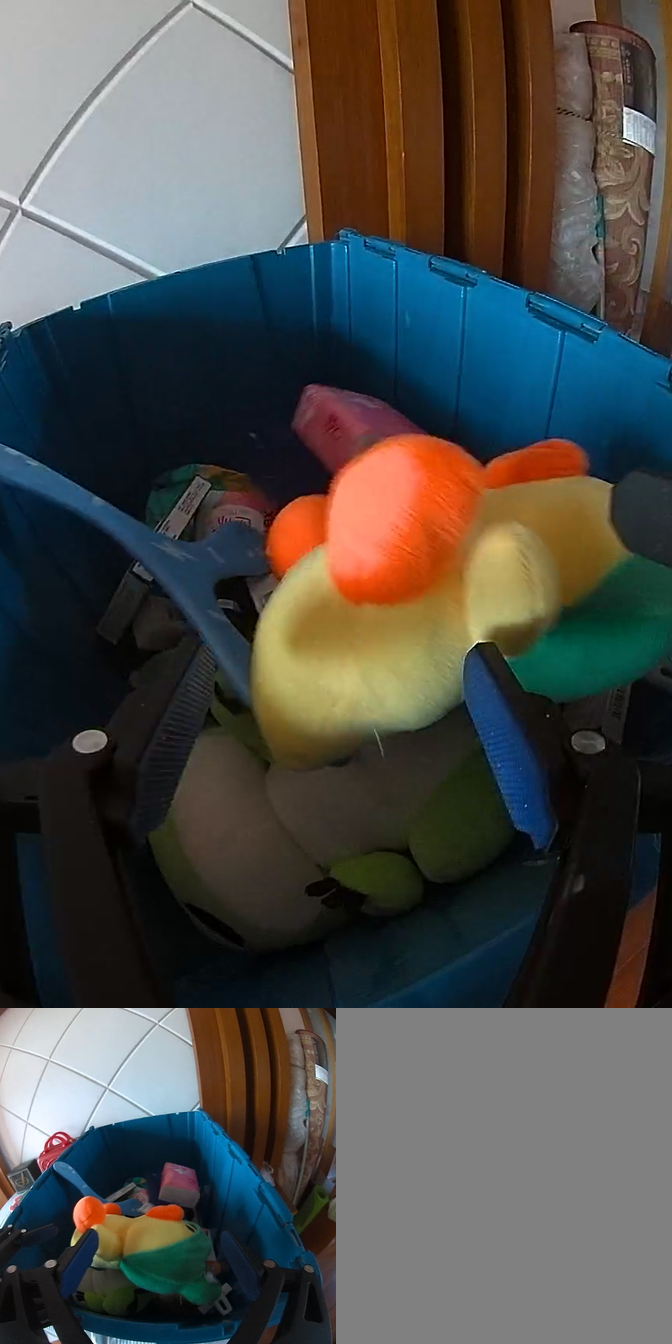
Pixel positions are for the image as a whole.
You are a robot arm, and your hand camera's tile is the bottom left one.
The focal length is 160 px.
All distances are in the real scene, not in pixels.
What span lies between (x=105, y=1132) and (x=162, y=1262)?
1.739 feet

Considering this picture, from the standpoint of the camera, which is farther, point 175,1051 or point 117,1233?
point 175,1051

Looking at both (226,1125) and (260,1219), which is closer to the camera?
(260,1219)

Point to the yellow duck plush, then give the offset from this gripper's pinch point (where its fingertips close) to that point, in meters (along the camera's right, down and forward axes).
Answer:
[138, 1241], offset (-0.023, 0.017, 0.012)

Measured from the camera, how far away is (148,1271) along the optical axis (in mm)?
128

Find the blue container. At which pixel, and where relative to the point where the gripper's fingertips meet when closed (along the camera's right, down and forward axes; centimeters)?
[254, 1194], offset (11.1, -2.2, 4.8)

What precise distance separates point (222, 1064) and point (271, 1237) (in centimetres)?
69.1

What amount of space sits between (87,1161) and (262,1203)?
46.5cm

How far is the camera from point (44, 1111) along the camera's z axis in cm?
66.9

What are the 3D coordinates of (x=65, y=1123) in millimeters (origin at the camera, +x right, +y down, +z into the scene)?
(-574, -308, 736)

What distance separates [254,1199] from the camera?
0.577 ft

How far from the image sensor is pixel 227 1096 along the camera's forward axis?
24.30 inches

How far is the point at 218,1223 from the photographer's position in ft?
1.055

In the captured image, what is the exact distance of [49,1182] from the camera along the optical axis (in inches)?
10.78

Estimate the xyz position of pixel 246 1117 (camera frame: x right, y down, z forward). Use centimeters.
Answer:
(37.3, -28.3, 65.9)

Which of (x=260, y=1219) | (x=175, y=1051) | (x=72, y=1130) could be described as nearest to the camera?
(x=260, y=1219)

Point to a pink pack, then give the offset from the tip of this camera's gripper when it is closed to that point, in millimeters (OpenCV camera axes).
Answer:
[179, 1186], offset (29, -20, 220)

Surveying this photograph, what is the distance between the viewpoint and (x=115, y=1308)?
158 millimetres

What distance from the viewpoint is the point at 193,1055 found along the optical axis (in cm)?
59.8

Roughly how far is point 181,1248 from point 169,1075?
0.757 metres
